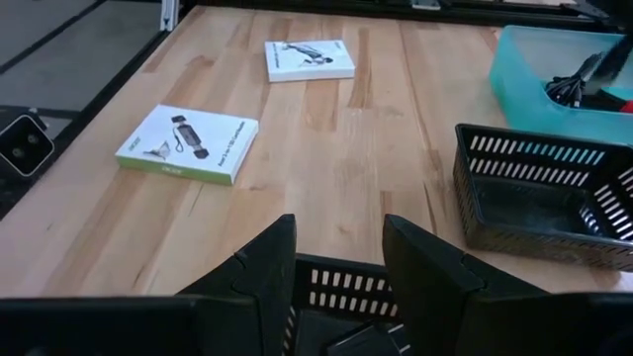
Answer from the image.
The axial distance from the jaws to the black basket at pixel 544,186 is 191 mm.
The sideways correction needed to align the end effector with the black basket at pixel 544,186 is 208 mm to the right.
